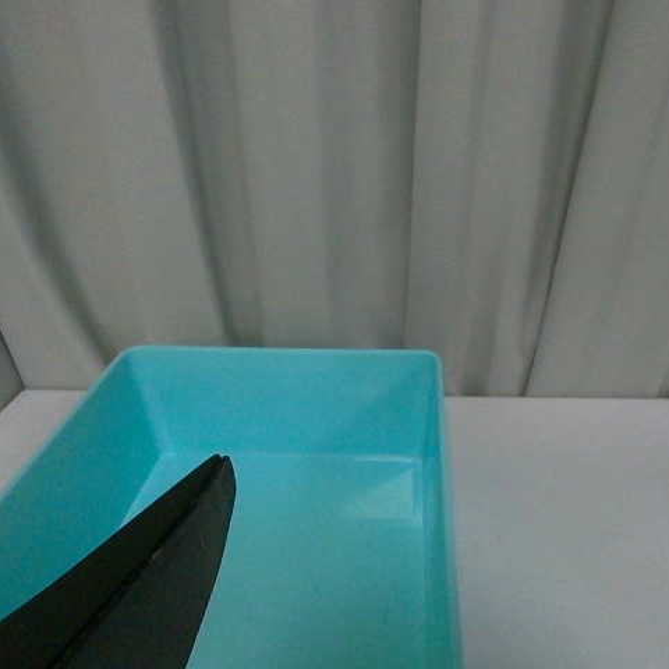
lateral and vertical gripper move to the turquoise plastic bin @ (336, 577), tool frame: Left 5 cm, then down 25 cm
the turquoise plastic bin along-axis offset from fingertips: 17 cm
